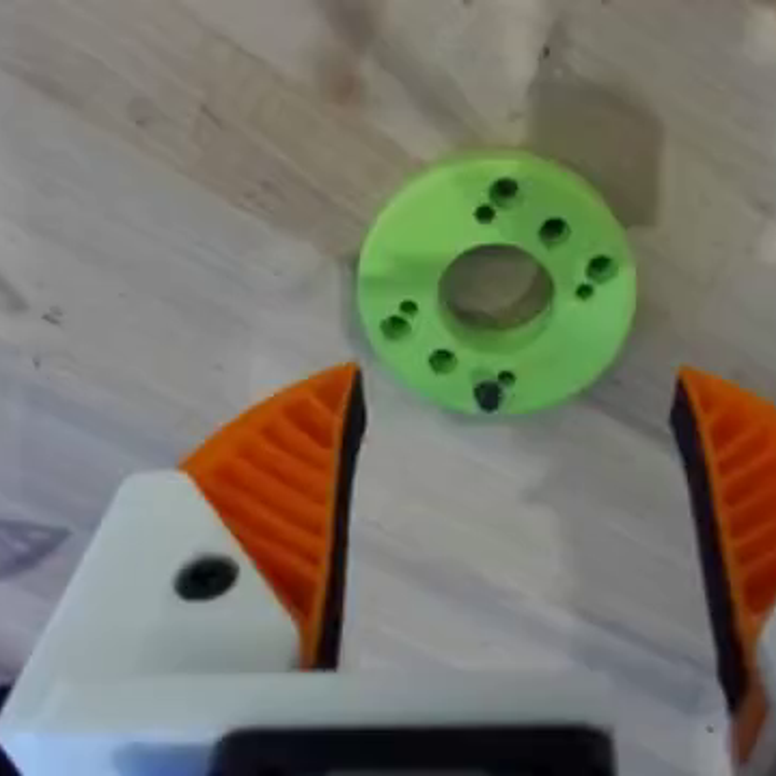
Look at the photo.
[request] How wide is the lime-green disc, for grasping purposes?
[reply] 8.4 cm.
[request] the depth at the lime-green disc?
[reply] 23.5 cm.
